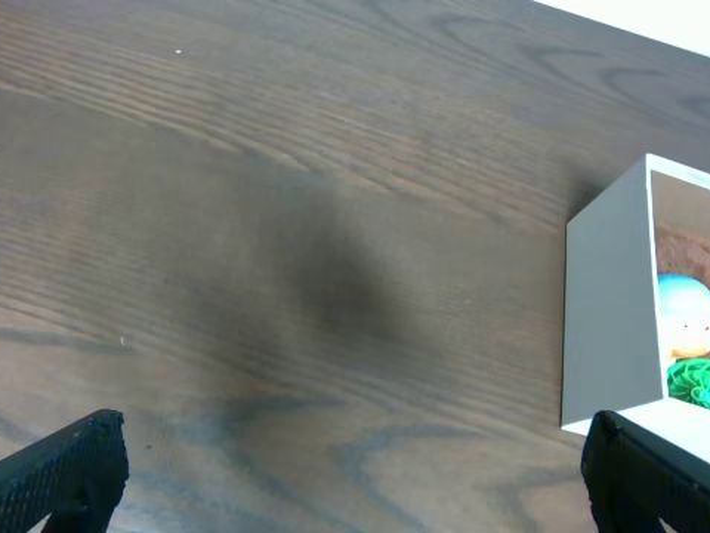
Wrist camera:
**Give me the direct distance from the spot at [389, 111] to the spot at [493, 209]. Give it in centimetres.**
13.4 centimetres.

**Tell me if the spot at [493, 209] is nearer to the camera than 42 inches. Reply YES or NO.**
YES.

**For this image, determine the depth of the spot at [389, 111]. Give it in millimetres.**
456 millimetres.

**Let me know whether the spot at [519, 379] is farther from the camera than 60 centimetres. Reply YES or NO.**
NO.

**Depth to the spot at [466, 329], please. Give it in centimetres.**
37.2 centimetres.

